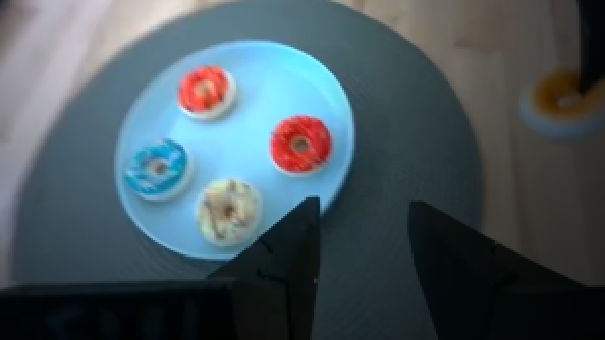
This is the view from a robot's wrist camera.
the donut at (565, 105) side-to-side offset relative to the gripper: Right by 106 millimetres.
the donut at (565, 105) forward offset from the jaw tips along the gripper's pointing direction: 74 millimetres.
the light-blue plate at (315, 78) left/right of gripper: Left.
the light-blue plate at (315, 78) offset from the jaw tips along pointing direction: 189 millimetres.
